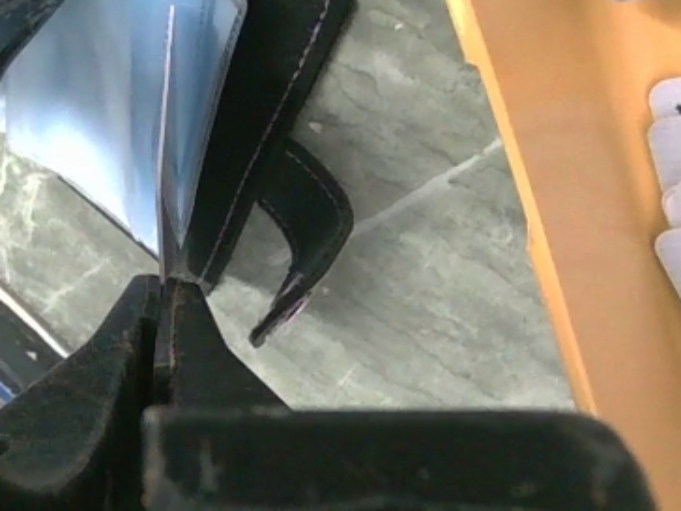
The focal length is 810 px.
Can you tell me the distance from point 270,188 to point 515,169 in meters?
0.091

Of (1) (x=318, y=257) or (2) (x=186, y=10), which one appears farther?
(1) (x=318, y=257)

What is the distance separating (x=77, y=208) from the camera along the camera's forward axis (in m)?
0.238

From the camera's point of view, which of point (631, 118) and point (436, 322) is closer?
point (631, 118)

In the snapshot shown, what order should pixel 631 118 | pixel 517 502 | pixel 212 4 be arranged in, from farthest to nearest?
pixel 212 4 → pixel 631 118 → pixel 517 502

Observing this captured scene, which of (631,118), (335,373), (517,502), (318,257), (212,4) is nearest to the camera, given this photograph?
(517,502)

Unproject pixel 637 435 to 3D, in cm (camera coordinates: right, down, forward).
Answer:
(4.3, 2.6, 13.1)

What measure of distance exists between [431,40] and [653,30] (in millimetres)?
39

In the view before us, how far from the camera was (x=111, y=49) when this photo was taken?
17.8 cm

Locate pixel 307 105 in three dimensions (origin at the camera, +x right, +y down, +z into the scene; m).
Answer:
(-0.007, -0.032, 0.173)

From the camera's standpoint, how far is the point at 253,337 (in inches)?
8.22

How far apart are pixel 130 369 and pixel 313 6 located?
8.8 centimetres

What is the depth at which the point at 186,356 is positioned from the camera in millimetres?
99

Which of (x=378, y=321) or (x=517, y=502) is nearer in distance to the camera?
(x=517, y=502)

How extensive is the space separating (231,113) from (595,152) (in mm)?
84

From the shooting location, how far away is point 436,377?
197 millimetres

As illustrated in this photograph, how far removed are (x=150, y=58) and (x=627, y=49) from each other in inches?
3.75

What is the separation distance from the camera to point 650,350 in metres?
0.137

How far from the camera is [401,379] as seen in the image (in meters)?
0.203

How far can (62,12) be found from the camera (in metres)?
0.182

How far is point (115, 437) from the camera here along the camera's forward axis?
7.5 centimetres

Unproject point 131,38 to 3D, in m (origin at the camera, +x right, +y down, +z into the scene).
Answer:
(-0.046, -0.048, 0.173)

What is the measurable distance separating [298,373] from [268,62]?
0.091 metres
